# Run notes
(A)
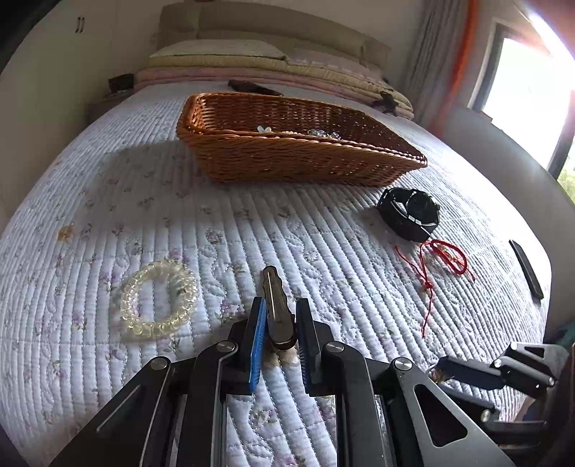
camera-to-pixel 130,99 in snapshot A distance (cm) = 47.4
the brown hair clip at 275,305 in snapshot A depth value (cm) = 12.3
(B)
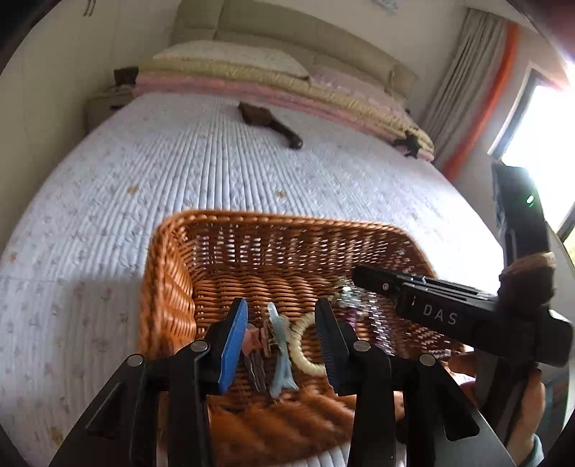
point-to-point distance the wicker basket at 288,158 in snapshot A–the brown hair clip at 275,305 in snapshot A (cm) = 12.8
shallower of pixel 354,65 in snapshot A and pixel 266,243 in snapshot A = pixel 266,243 in snapshot A
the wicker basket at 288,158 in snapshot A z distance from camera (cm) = 18.6
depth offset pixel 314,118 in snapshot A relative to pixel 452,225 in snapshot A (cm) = 5.1
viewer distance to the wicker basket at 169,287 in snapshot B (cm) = 13.6
